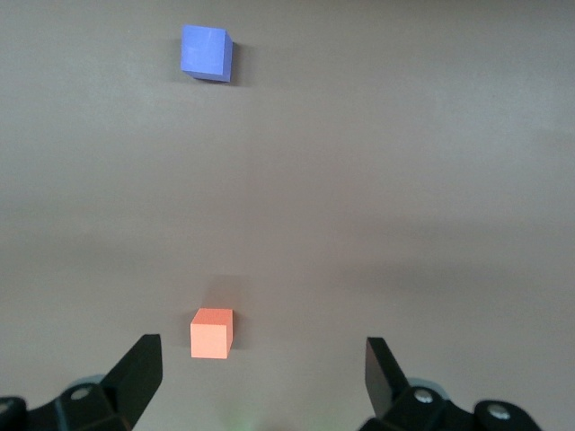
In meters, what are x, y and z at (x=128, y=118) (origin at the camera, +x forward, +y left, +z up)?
(0.558, 0.260, 0.158)

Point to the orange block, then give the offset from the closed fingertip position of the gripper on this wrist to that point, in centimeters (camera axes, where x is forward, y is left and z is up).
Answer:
(211, 332), offset (41.5, 12.0, -13.3)

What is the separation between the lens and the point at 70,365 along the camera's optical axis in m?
0.655

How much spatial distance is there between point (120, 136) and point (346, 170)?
14.70 inches

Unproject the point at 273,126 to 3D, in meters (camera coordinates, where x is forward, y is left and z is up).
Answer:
(0.561, 0.026, 0.146)

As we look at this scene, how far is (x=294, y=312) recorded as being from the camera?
631mm

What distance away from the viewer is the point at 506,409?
0.094 metres

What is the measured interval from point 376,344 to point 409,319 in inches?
21.34

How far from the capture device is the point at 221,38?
478 mm

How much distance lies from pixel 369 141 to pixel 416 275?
0.250 m

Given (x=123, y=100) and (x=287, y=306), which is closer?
(x=123, y=100)

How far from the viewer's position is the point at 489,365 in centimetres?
65.2

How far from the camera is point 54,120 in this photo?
1.834 ft

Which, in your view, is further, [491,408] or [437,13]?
[437,13]

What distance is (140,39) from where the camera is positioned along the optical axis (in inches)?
20.97

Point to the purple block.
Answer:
(206, 53)

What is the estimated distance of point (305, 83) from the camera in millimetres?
547

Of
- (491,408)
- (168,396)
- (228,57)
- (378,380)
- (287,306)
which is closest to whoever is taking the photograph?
(491,408)

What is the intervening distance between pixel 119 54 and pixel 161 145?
0.151 m
